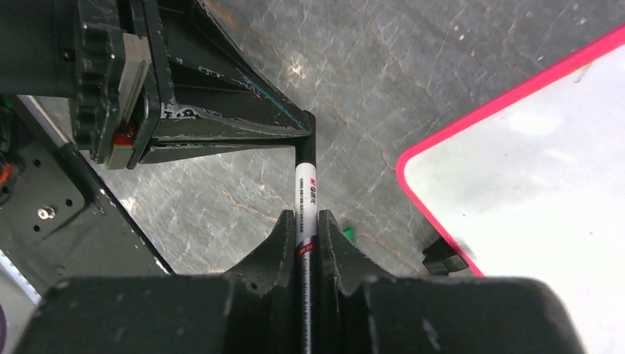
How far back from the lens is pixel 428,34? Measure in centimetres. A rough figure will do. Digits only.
23

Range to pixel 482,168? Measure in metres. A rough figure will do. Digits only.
0.18

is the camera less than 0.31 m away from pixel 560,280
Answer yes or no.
yes

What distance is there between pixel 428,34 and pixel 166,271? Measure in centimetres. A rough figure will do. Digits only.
28

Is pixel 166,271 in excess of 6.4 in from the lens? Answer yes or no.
yes

